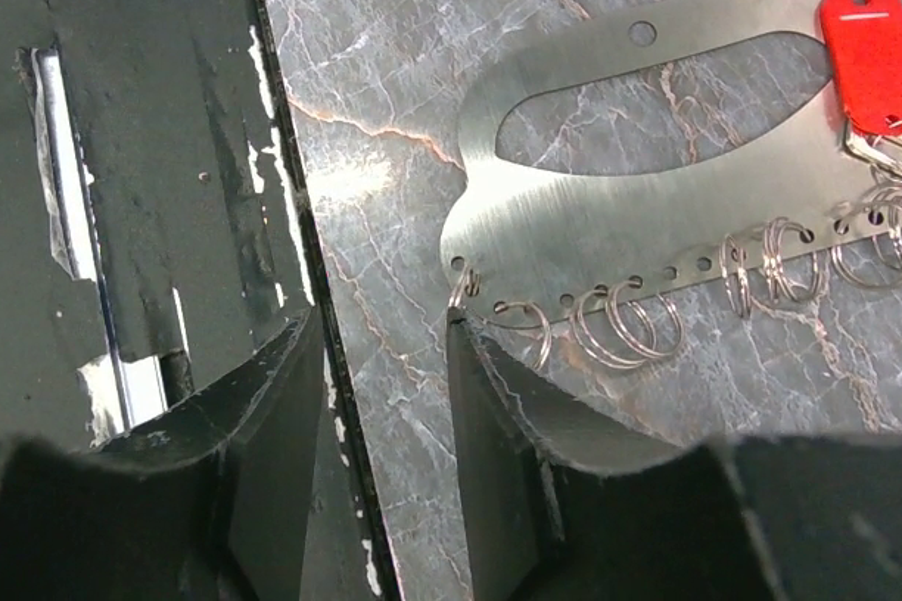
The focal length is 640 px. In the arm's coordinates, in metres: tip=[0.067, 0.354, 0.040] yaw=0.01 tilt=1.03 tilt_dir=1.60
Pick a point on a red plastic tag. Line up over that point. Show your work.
Red plastic tag: pixel (874, 53)
Spot straight below the gripper: (388, 324)
Offset right in the image ≈ 0.139 m
Offset up in the image ≈ 0.077 m
Image right, in the arm's axes = (cos(yaw), sin(yaw)) = (cos(0.01), sin(0.01)) = (1.000, 0.010)
Image up, in the arm's axes = (-sin(yaw), cos(yaw)) = (-0.010, 1.000)
Move = offset right × image right + offset up × image up = 0.139 × (1.000, 0.010) + 0.077 × (-0.010, 1.000) = (0.138, 0.078) m
New position = tip + move = (0.067, 0.354) + (0.138, 0.078) = (0.205, 0.432) m
Length of the move = √(0.138² + 0.078²) = 0.159 m
Lined up before moving (within 0.02 m)? 0.159 ≥ 0.02, so no
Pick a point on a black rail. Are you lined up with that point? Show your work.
Black rail: pixel (137, 115)
Spot straight below the gripper: (388, 324)
Offset right in the image ≈ -0.075 m
Offset up in the image ≈ 0.063 m
Image right, in the arm's axes = (cos(yaw), sin(yaw)) = (cos(0.01), sin(0.01)) = (1.000, 0.010)
Image up, in the arm's axes = (-sin(yaw), cos(yaw)) = (-0.010, 1.000)
Move = offset right × image right + offset up × image up = -0.075 × (1.000, 0.010) + 0.063 × (-0.010, 1.000) = (-0.076, 0.062) m
New position = tip + move = (0.067, 0.354) + (-0.076, 0.062) = (-0.009, 0.416) m
Length of the move = √((-0.076)² + 0.062²) = 0.098 m
Lined up (within 0.02 m)? 0.098 ≥ 0.02, so no
